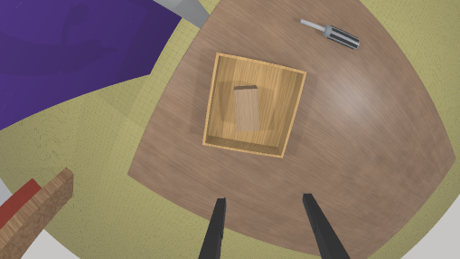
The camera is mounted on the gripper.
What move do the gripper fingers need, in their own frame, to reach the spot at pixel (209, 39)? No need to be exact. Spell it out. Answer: Left by three inches, up by five inches and forward by eleven inches.
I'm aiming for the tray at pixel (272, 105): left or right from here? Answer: Right.
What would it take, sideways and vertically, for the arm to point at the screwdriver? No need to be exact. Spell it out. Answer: Right by six inches and up by six inches.
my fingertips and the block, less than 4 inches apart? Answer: Nope.
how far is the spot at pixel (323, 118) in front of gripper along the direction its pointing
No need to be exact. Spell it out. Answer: Eleven inches.
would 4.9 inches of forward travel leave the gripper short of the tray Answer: Yep.
